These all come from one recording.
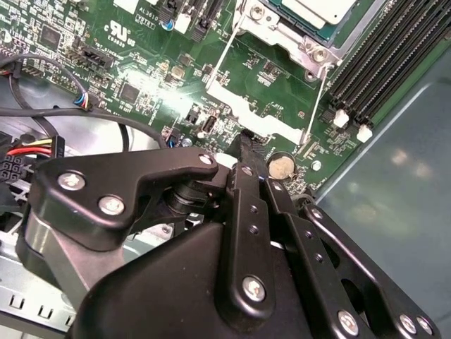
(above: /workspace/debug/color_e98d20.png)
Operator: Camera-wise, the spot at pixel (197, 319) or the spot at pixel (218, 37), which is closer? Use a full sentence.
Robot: Between the spot at pixel (218, 37) and the spot at pixel (197, 319), the nearer to the camera turns out to be the spot at pixel (197, 319).
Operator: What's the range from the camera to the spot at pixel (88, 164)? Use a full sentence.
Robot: The spot at pixel (88, 164) appears at a camera distance of 7.9cm.
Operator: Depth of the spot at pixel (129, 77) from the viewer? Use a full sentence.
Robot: Relative to the camera, the spot at pixel (129, 77) sits at a depth of 18.9cm.
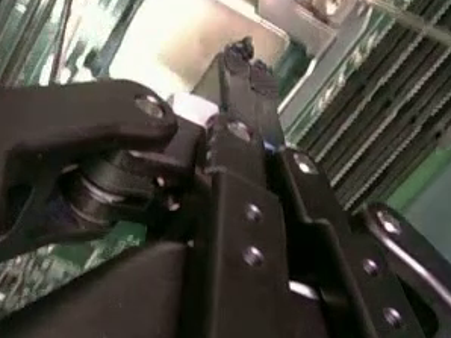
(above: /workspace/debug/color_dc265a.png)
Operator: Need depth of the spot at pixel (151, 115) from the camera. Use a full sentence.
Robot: The spot at pixel (151, 115) appears at a camera distance of 11.1cm.
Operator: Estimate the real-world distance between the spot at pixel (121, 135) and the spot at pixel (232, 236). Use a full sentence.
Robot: The straight-line distance between the spot at pixel (121, 135) and the spot at pixel (232, 236) is 2.9cm.
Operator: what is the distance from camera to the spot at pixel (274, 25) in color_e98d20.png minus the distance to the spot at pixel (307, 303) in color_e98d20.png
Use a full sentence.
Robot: The spot at pixel (274, 25) in color_e98d20.png sits deeper in the scene than the spot at pixel (307, 303) in color_e98d20.png, by 9.2cm.
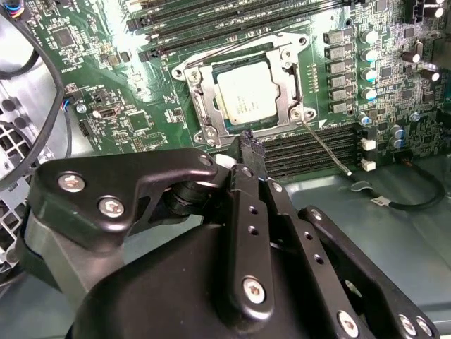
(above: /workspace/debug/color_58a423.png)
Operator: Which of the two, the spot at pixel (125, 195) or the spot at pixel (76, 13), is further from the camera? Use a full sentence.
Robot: Comparing the spot at pixel (125, 195) with the spot at pixel (76, 13), the object at greater depth is the spot at pixel (76, 13).
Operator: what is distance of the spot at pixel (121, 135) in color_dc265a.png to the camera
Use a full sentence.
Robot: Looking through the camera, the spot at pixel (121, 135) in color_dc265a.png is about 10.3cm away.
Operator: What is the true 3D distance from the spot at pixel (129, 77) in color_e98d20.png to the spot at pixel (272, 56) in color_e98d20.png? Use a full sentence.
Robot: The spot at pixel (129, 77) in color_e98d20.png and the spot at pixel (272, 56) in color_e98d20.png sit about 9.7cm from each other.
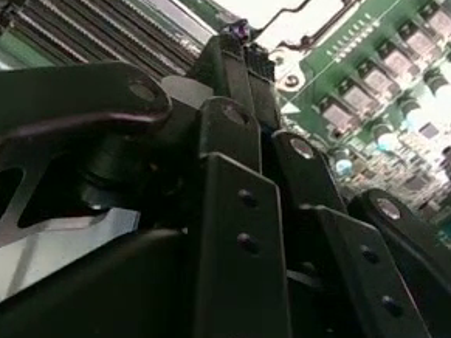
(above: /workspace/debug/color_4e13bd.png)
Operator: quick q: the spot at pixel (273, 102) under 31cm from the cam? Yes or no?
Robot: Yes
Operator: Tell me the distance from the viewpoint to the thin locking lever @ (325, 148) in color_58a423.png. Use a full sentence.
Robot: The thin locking lever @ (325, 148) in color_58a423.png sits 23.6cm from the camera.
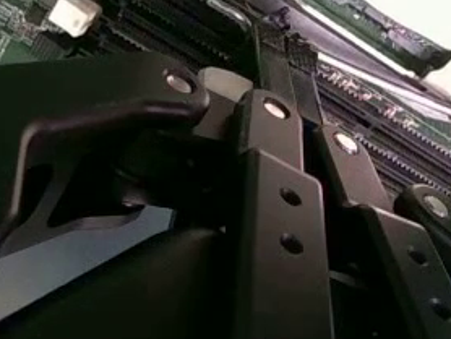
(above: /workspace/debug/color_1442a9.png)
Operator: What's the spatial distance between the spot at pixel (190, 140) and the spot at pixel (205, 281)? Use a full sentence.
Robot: The distance separating the spot at pixel (190, 140) and the spot at pixel (205, 281) is roughly 3.2cm.
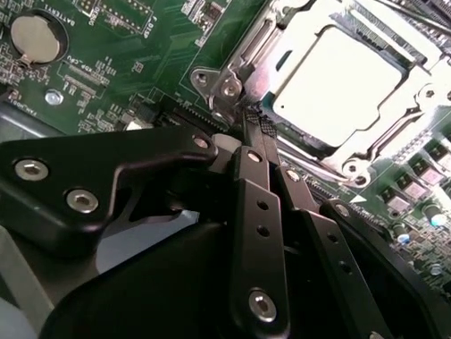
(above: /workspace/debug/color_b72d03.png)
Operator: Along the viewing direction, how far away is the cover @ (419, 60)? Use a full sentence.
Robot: The photo places the cover @ (419, 60) at a depth of 14.2cm.
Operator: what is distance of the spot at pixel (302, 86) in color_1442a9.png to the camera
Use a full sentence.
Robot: The spot at pixel (302, 86) in color_1442a9.png lies at roughly 13.8cm from the camera.
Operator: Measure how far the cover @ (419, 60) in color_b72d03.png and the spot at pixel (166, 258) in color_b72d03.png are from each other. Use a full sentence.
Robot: As the crow flies, the cover @ (419, 60) in color_b72d03.png to the spot at pixel (166, 258) in color_b72d03.png is 13.1cm.
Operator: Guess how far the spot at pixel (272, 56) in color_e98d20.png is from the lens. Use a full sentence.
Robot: The distance from the camera to the spot at pixel (272, 56) in color_e98d20.png is 17.9cm.
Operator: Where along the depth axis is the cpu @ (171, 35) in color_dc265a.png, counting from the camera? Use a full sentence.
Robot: The cpu @ (171, 35) in color_dc265a.png appears at a camera distance of 16.9cm.
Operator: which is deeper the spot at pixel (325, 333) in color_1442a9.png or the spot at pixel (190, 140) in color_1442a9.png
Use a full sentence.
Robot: Between the spot at pixel (325, 333) in color_1442a9.png and the spot at pixel (190, 140) in color_1442a9.png, the more distant from the lens is the spot at pixel (190, 140) in color_1442a9.png.
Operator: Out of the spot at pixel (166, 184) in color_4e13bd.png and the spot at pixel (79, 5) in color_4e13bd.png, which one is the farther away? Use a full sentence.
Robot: Between the spot at pixel (79, 5) in color_4e13bd.png and the spot at pixel (166, 184) in color_4e13bd.png, the one that lies farther from the camera is the spot at pixel (79, 5) in color_4e13bd.png.
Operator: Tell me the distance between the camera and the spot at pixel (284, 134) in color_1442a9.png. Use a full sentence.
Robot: Seen from the camera, the spot at pixel (284, 134) in color_1442a9.png lies at a depth of 11.4cm.
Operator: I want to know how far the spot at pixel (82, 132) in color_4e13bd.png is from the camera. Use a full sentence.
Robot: The spot at pixel (82, 132) in color_4e13bd.png lies at roughly 9.7cm from the camera.
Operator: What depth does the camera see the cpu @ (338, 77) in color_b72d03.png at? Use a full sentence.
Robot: The distance between the lens and the cpu @ (338, 77) in color_b72d03.png is 14.1cm.
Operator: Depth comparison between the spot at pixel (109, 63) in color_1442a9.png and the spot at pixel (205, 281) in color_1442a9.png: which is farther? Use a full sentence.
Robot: Out of the spot at pixel (109, 63) in color_1442a9.png and the spot at pixel (205, 281) in color_1442a9.png, the one further from the camera is the spot at pixel (109, 63) in color_1442a9.png.
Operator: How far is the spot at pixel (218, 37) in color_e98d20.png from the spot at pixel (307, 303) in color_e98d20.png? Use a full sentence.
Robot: The direct distance between the spot at pixel (218, 37) in color_e98d20.png and the spot at pixel (307, 303) in color_e98d20.png works out to 15.8cm.
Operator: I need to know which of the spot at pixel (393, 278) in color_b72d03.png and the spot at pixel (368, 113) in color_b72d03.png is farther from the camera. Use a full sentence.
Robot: Of the spot at pixel (393, 278) in color_b72d03.png and the spot at pixel (368, 113) in color_b72d03.png, the camera is farther from the spot at pixel (368, 113) in color_b72d03.png.
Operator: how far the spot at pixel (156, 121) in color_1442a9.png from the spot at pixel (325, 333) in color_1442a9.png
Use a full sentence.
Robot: A straight line from the spot at pixel (156, 121) in color_1442a9.png to the spot at pixel (325, 333) in color_1442a9.png would be 4.5cm long.
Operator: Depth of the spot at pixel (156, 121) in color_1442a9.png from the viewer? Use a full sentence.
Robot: The spot at pixel (156, 121) in color_1442a9.png sits 10.4cm from the camera.
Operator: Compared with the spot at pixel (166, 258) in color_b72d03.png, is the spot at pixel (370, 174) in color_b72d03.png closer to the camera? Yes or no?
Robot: No
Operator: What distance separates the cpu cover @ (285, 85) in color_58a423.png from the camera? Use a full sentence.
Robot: By my estimate, the cpu cover @ (285, 85) in color_58a423.png is 20.6cm from the camera.
